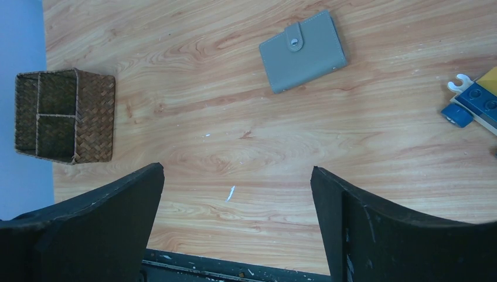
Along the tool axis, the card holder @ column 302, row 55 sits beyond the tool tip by 8.7 inches.
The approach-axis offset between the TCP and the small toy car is 3.9 inches.
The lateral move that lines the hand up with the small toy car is 8.8 inches to the right.
